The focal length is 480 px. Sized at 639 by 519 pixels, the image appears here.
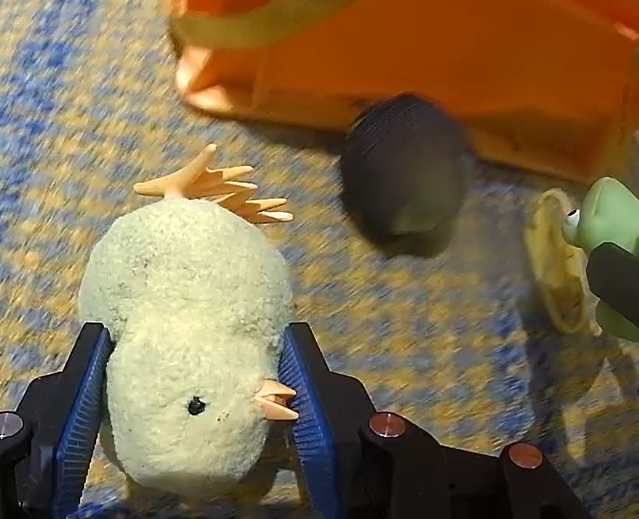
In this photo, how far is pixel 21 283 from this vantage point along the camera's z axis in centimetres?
16.5

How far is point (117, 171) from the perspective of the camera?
198mm

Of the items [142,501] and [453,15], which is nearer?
[142,501]

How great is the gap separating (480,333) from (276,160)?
127mm

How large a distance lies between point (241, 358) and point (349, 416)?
0.083 feet

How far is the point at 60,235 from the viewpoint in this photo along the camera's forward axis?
17.9 centimetres

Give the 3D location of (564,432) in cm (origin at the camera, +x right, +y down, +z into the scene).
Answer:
(12.4, 8.4, 20.3)

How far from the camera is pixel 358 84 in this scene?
0.743 ft

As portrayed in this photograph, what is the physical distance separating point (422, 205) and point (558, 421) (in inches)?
5.00

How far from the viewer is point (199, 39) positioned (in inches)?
7.74

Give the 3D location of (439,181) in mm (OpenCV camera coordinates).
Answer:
(49, -30, 187)

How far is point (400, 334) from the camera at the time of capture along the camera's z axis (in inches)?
8.03

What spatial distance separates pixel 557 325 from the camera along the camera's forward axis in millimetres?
225

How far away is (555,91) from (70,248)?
0.249 meters

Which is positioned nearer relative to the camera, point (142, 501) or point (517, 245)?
point (142, 501)

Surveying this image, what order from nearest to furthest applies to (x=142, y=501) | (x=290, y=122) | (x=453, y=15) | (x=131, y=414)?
(x=131, y=414) < (x=142, y=501) < (x=453, y=15) < (x=290, y=122)

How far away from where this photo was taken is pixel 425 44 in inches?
7.78

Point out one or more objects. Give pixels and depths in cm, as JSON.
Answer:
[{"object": "pale yellow plush chick", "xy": [188, 333], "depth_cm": 9.3}]
